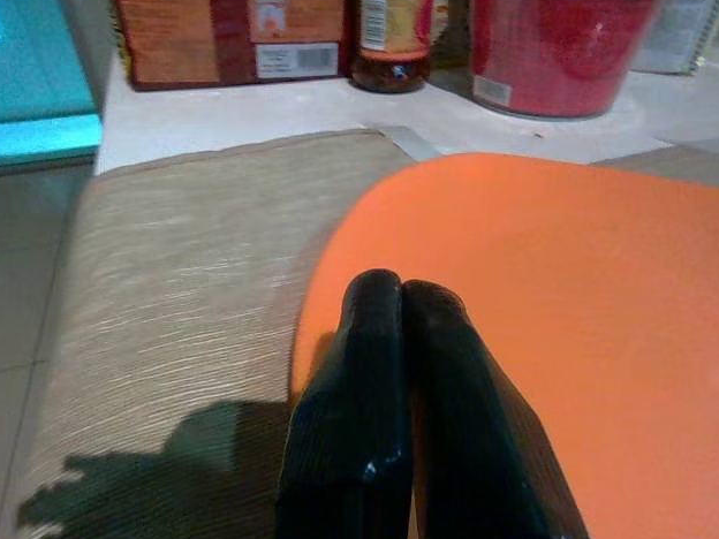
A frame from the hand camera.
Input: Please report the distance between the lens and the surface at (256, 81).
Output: The depth is 37 centimeters.
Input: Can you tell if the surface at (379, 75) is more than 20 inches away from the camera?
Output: no
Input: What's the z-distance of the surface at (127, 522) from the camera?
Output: 11 centimeters, roughly.
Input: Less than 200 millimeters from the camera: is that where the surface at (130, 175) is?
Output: no
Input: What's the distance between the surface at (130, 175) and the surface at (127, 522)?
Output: My estimate is 18 centimeters.
